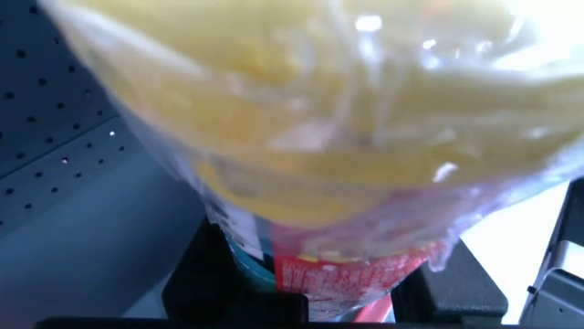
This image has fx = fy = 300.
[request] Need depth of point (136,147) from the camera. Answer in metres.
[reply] 0.337 m
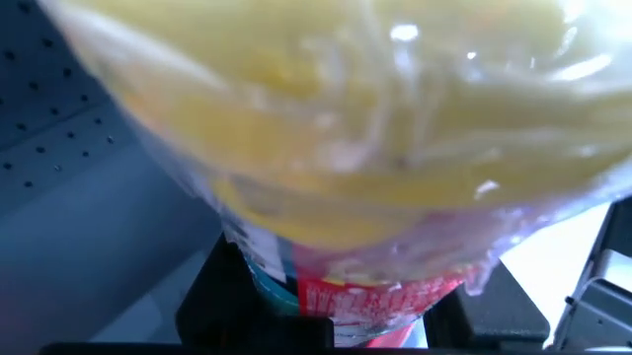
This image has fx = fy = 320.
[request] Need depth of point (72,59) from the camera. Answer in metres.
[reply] 0.254 m
